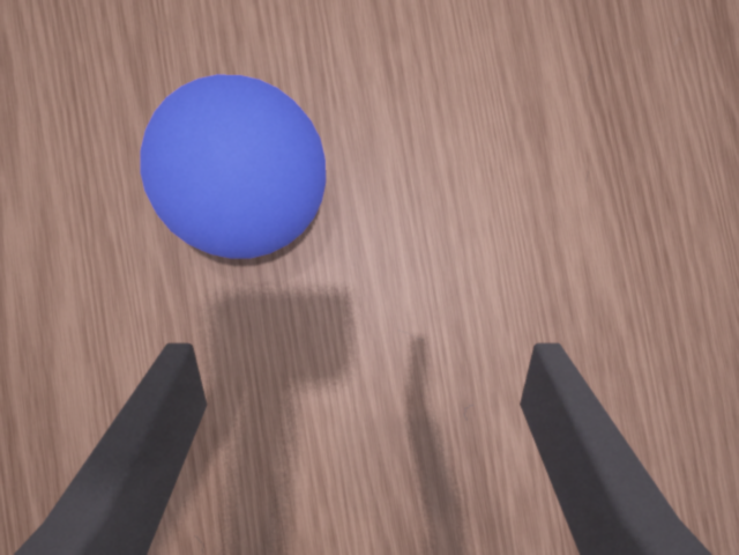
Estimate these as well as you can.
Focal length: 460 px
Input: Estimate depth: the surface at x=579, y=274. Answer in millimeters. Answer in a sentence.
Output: The camera is separated from the surface at x=579, y=274 by 183 mm.
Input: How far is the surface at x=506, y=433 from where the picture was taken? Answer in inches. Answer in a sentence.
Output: In this image, the depth of the surface at x=506, y=433 is roughly 7.0 in.
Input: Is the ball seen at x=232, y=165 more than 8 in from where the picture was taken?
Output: No.
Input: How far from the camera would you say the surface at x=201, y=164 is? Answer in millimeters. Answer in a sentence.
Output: In this image, the depth of the surface at x=201, y=164 is roughly 119 mm.
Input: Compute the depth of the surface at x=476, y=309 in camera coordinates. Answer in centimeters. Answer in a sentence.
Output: The distance from the camera to the surface at x=476, y=309 is 17.9 cm.
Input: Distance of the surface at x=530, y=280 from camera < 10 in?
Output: Yes.
